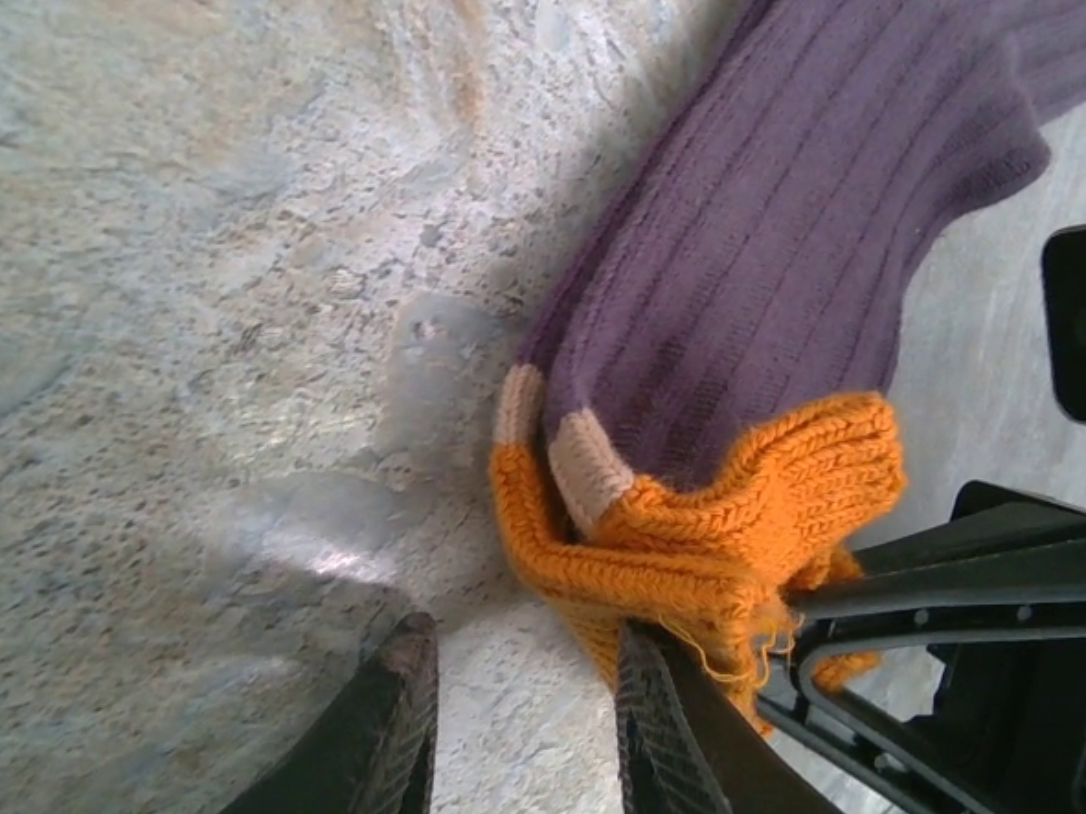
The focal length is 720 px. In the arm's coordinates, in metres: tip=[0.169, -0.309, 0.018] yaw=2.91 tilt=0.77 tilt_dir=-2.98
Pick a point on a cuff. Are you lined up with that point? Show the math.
Cuff: pixel (724, 530)
Spot straight below the gripper: (476, 618)
Offset right in the picture ≈ 0.012 m
Offset up in the picture ≈ 0.020 m
Picture right, in the arm's axes = (cos(yaw), sin(yaw)) = (cos(2.91), sin(2.91)) = (-0.973, 0.230)
Picture up, in the arm's axes = (-sin(yaw), cos(yaw)) = (-0.230, -0.973)
Move = offset right · picture right + offset up · picture up = 0.012 · (-0.973, 0.230) + 0.020 · (-0.230, -0.973) = (-0.016, -0.017) m
New position = tip + move = (0.169, -0.309) + (-0.016, -0.017) = (0.153, -0.326) m
Length of the move = √((-0.016)² + (-0.017)²) = 0.023 m
Lined up (within 0.02 m)? 0.023 ≥ 0.02, so no
